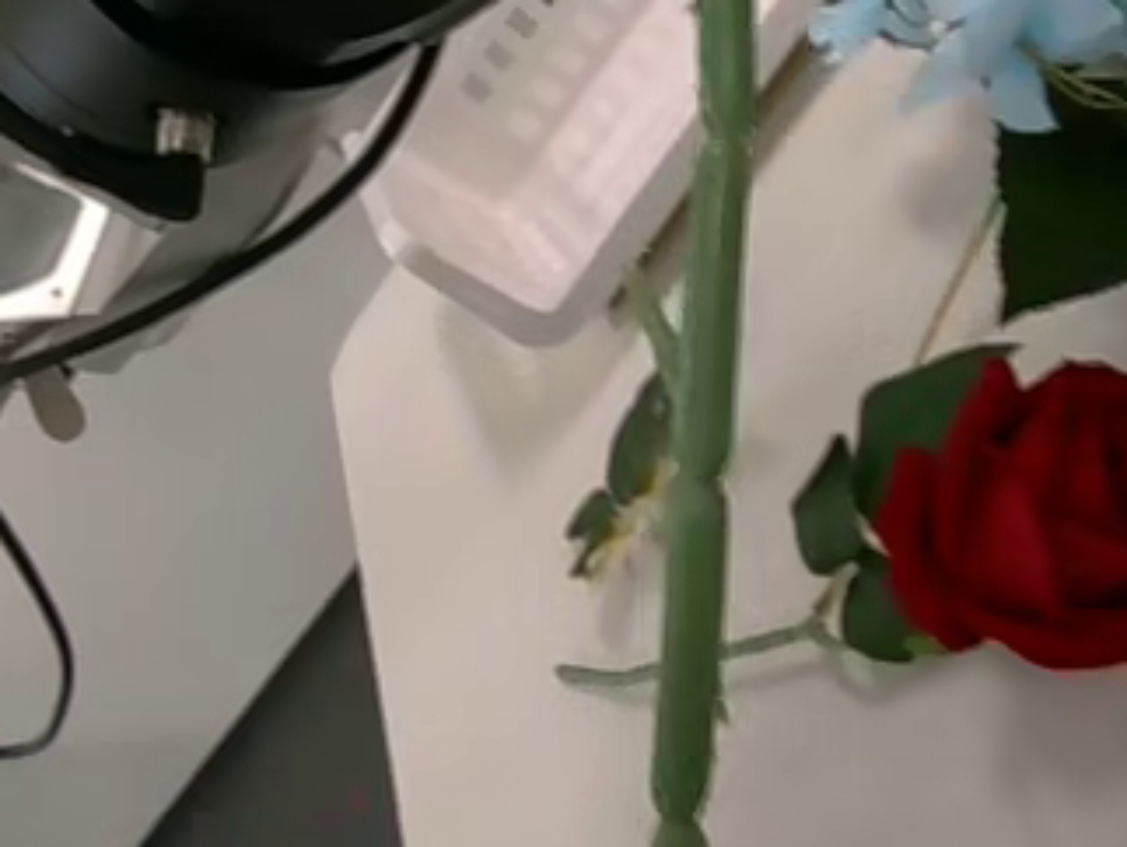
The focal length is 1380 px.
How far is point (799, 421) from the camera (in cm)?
53.1
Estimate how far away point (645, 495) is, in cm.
59.6
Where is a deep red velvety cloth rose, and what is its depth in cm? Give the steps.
Position in the image: (1072, 516)
Edges: (1012, 647), (1062, 365)
Size in pixels = √((1062 − 1012)² + (647 − 365)²) = 286 px
Physical size ≈ 7.2 cm
Distance = focal length × physical size / size in pixels = 1380 × 7.2 / 286 = 34.7 cm
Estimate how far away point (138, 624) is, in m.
2.939
